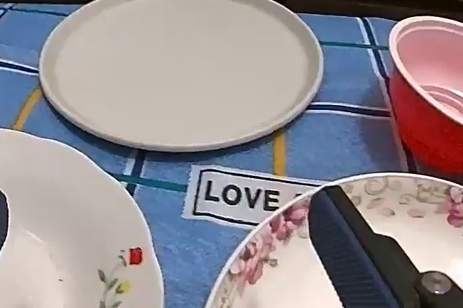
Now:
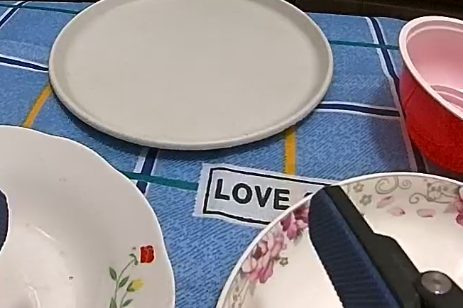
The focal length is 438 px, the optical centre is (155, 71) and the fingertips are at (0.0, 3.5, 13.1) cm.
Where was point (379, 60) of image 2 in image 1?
[370, 61]
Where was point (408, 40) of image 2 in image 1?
[399, 41]
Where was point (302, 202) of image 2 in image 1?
[292, 203]
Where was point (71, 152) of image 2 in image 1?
[60, 154]
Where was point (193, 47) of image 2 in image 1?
[183, 49]
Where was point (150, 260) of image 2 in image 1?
[138, 262]
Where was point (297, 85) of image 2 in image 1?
[287, 86]
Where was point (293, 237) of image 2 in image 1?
[283, 239]
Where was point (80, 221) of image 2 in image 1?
[69, 224]
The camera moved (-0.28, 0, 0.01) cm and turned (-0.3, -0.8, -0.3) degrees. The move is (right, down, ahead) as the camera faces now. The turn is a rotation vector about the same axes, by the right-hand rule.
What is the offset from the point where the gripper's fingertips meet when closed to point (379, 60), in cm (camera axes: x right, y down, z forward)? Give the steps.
In image 1: (370, 61)
Lens distortion: too large to triangulate
Depth by eye ≈ 30.0 cm
Right of the camera ≈ 16.9 cm
Down from the camera ≈ -0.8 cm
From the fingertips = (right, down, depth) - fingertips = (16.9, -0.8, 30.0) - (0.0, 3.5, 13.1) = (16.9, -4.3, 16.9) cm
Between the fingers? no
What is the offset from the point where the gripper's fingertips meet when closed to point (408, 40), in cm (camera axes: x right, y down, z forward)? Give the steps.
In image 1: (399, 41)
Lens distortion: too large to triangulate
Depth by eye ≈ 23.7 cm
Right of the camera ≈ 15.6 cm
Down from the camera ≈ -1.9 cm
From the fingertips = (right, down, depth) - fingertips = (15.6, -1.9, 23.7) - (0.0, 3.5, 13.1) = (15.6, -5.4, 10.6) cm
Between the fingers? no
